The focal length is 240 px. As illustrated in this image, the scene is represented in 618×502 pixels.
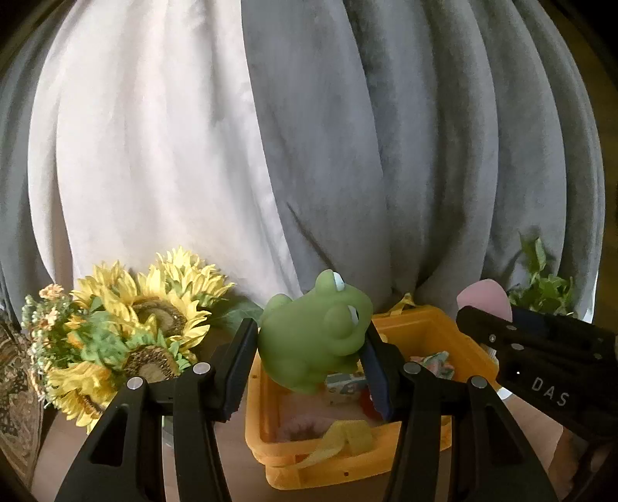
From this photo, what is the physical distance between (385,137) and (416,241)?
15.8 cm

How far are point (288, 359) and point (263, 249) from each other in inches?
8.93

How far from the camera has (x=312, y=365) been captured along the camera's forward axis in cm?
9.3

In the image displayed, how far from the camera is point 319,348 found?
89mm

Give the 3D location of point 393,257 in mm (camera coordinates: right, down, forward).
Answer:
(126, -8, 327)

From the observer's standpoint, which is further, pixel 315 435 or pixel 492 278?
pixel 492 278

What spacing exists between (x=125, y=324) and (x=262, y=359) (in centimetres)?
12.9

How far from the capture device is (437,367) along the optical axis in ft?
0.855

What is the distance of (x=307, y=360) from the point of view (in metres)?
0.093

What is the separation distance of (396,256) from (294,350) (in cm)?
27.3

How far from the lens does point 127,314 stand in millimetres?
153

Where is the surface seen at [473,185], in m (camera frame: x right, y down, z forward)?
(0.218, -0.101, 0.242)

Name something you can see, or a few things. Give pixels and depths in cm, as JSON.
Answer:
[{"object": "green frog toy", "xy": [315, 340], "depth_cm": 9.0}, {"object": "yellow ribbon", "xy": [338, 440], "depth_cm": 15.2}]

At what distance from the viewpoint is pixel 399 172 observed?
270 millimetres

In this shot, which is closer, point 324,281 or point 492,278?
point 324,281

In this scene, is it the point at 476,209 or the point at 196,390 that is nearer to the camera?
the point at 196,390

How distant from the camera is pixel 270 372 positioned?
0.333 ft

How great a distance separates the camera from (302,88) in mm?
232
